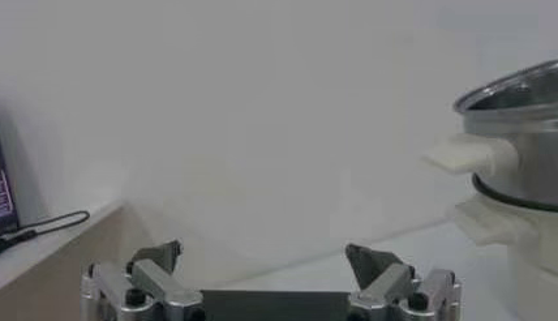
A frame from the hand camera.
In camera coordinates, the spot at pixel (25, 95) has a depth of 28.7 in.
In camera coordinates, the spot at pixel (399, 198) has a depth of 28.0 in.
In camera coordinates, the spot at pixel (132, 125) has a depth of 28.5 in.
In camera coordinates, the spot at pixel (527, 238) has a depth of 13.1 in.
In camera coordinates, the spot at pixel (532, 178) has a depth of 12.3 in.
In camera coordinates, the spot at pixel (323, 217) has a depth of 28.5 in.
